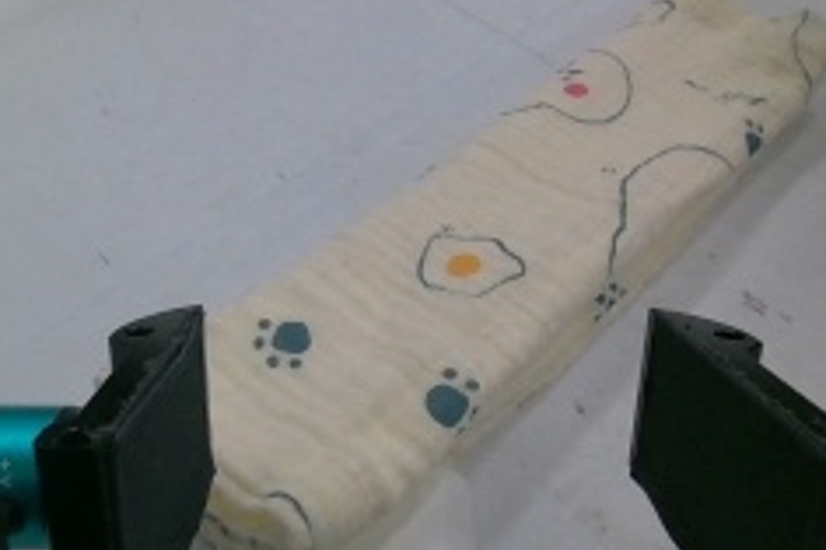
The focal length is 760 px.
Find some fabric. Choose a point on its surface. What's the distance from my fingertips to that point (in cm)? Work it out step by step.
Where the fingertips would meet: pixel (415, 376), depth ≈ 11.4 cm
Fabric: pixel (379, 355), depth ≈ 18.5 cm
Ahead = object depth - fingertip depth = 18.5 - 11.4 = 7.1 cm
Right of the fingertips ≈ -0.2 cm
Down from the fingertips ≈ 0.0 cm
Total distance = √(ahead² + right² + down²) = √(7.1² + (-0.2)² + 0.0²) = 7.1 cm
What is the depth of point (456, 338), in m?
0.19
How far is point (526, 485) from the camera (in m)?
0.20
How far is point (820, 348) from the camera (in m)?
0.23
